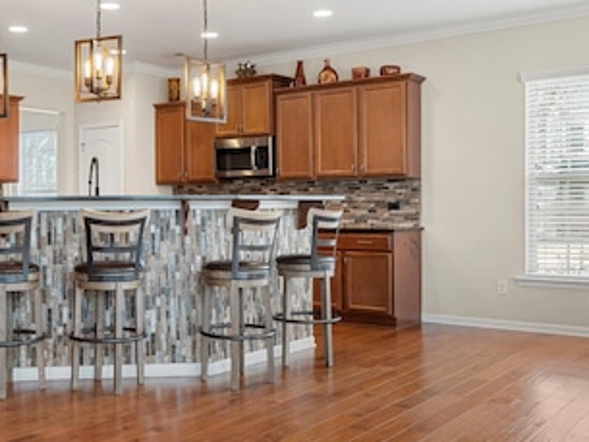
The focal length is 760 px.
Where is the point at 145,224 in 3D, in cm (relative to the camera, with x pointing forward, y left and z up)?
(449, 89, -2)

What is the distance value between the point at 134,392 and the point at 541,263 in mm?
4053

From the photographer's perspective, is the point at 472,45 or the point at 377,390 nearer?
the point at 377,390

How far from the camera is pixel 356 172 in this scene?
7509 millimetres

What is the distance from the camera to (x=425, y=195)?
7510 mm

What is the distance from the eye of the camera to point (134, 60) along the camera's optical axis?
334 inches

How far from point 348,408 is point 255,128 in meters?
4.49

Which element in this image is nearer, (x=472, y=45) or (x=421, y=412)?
(x=421, y=412)

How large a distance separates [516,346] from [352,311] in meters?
1.54

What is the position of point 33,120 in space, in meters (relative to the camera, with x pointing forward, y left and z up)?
(9.16, 3.24, 1.25)

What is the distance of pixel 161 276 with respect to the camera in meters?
4.76

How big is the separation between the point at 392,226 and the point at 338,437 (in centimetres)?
407

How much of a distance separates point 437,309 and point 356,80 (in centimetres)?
233

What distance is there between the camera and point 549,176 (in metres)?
6.93

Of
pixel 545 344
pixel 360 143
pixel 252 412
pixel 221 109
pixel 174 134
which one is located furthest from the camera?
pixel 174 134

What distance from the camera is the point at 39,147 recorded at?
9233mm

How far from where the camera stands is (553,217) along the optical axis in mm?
6934

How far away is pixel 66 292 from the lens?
180 inches

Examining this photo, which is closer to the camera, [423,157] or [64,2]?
[64,2]

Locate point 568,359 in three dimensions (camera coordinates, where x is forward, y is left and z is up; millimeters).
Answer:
(5653, -1894, -970)

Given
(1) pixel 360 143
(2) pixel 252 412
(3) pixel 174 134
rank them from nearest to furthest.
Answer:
(2) pixel 252 412 → (1) pixel 360 143 → (3) pixel 174 134

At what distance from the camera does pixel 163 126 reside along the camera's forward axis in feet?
29.2

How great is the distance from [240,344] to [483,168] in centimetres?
347
